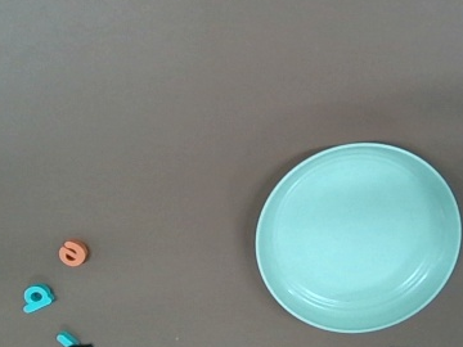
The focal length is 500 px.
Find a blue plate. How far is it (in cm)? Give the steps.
Location: (360, 226)
Endpoints: (256, 237), (461, 237)
Span in the image = 461 - 256 = 205 px
Physical span ≈ 19.7 cm
Distance from the camera = focal length * physical span / span in the image = 500 * 19.7 / 205 = 48.0 cm
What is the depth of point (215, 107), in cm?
45.9
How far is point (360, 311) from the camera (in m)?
0.513
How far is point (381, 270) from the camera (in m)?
0.508
